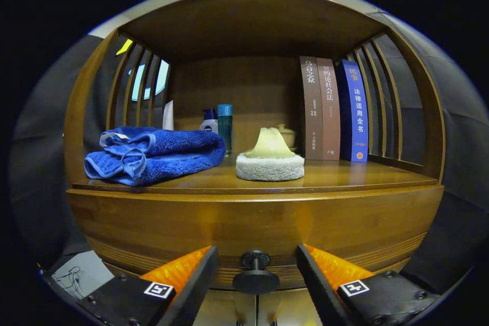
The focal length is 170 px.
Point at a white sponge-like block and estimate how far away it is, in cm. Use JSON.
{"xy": [256, 168], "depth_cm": 16.2}
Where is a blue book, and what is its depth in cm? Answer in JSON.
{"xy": [353, 108], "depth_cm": 26.4}
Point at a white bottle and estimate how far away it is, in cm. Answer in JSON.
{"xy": [210, 124], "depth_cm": 40.3}
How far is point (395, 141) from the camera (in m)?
0.229
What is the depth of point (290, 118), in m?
0.454
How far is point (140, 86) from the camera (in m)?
0.267
